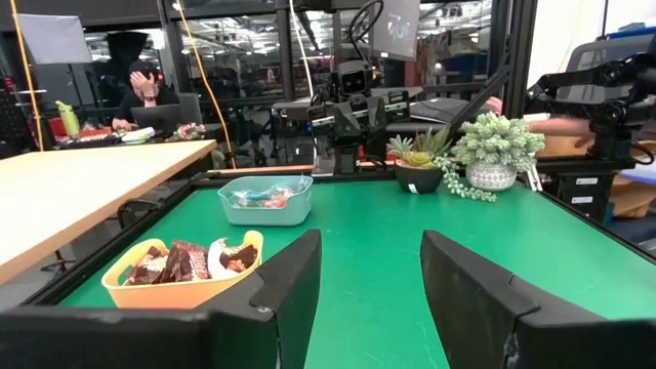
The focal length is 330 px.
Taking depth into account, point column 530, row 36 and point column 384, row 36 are 0.537 metres apart.
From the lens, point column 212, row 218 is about 0.603 metres away.
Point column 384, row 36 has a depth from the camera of 1.110 metres.
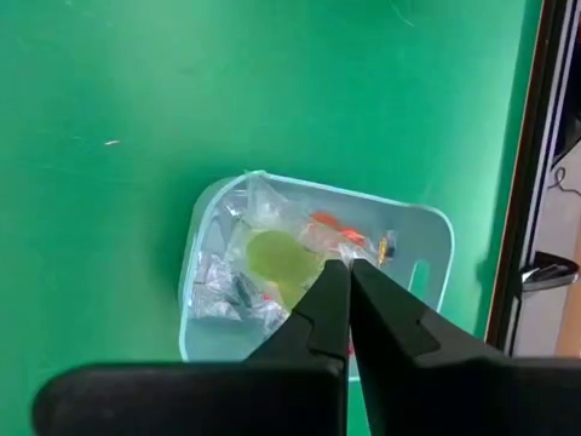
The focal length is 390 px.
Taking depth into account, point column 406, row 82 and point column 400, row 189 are 0.075 metres apart.
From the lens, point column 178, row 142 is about 0.214 metres away.
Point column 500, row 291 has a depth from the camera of 0.350 metres.
